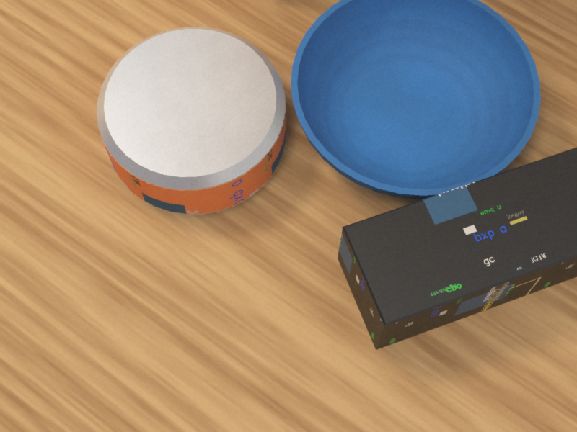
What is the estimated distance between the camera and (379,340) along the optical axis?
36.2cm

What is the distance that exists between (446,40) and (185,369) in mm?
203

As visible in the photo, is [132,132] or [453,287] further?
[132,132]

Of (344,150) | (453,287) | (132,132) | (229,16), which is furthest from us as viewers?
(229,16)

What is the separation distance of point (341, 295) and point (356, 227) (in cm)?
4.2

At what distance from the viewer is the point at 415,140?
0.413 metres

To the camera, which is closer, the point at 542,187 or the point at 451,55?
the point at 542,187

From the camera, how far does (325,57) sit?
16.44 inches

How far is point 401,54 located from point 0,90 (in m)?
0.200

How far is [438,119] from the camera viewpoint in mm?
418

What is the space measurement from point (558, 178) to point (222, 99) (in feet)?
0.491

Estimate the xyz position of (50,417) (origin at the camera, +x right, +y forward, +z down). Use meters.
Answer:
(-0.100, 0.364, 0.085)

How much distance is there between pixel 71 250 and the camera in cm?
39.5

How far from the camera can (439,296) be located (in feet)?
1.135

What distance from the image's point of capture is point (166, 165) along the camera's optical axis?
0.373 meters

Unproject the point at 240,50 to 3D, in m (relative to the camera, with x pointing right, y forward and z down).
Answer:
(-0.022, 0.397, -0.076)

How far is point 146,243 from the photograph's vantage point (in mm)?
396
